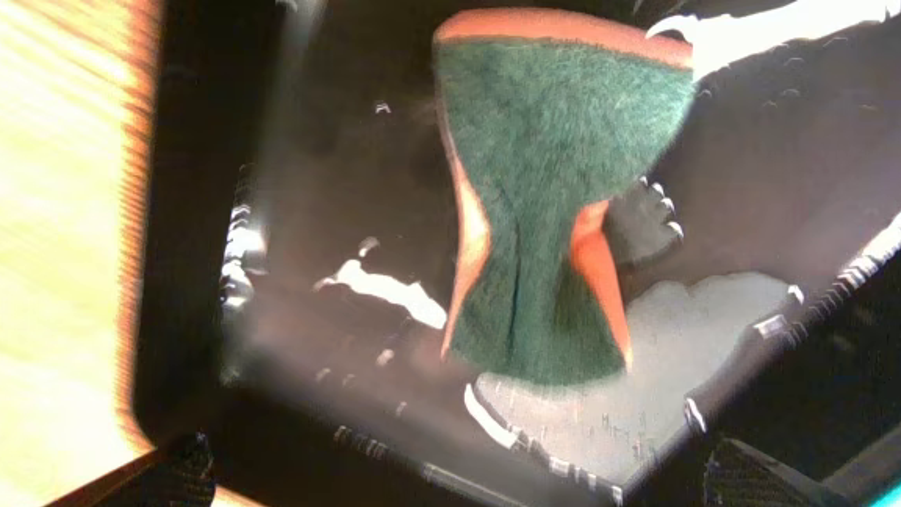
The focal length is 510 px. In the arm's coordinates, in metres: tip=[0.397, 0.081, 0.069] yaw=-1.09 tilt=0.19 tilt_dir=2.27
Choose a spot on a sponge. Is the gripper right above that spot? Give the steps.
Sponge: pixel (568, 93)
Going straight down, the gripper lands at: (491, 326)
Gap right in the image ≈ 0.014 m
Gap up in the image ≈ 0.061 m
Image right, in the arm's axes = (cos(yaw), sin(yaw)) = (cos(-1.09), sin(-1.09)) = (0.462, -0.887)
Image up, in the arm's axes = (-sin(yaw), cos(yaw)) = (0.887, 0.462)
Move = gap right * image right + gap up * image up = 0.014 * (0.462, -0.887) + 0.061 * (0.887, 0.462) = (0.061, 0.016) m
New position = tip + move = (0.397, 0.081) + (0.061, 0.016) = (0.458, 0.097) m
Length of the move = sqrt(0.061^2 + 0.016^2) = 0.063 m
Lined up (within 0.02 m)? 0.063 >= 0.02, so no
